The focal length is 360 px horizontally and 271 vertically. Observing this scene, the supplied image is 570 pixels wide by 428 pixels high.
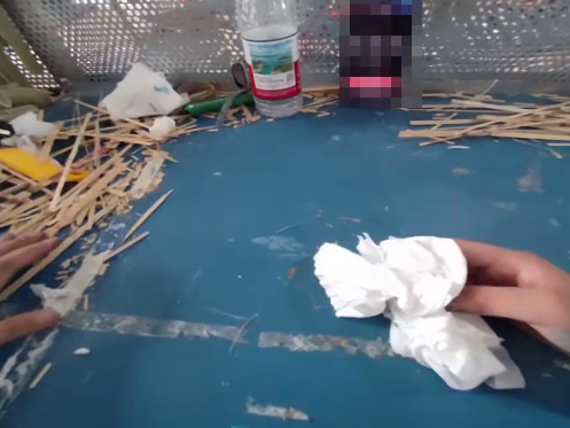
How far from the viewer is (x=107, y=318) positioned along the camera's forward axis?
0.900 ft

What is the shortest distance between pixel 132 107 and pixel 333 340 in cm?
46.4

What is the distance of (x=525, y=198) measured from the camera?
0.343 m

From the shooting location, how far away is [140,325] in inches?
10.54

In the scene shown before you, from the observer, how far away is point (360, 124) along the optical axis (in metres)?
0.452

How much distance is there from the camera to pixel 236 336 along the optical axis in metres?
0.259

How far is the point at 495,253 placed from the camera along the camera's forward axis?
0.734ft

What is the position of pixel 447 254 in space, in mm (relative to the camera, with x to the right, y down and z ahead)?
(100, 32, 224)

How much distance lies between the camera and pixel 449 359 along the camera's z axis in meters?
0.210

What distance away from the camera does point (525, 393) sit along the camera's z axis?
0.223 meters

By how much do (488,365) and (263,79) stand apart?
411mm

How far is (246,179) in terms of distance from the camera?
1.262 ft

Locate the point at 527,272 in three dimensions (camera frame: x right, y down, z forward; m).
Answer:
(0.142, 0.045, 0.215)

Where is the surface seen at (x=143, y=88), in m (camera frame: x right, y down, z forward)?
(-0.200, -0.235, 0.505)

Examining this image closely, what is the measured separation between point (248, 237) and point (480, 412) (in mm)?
223
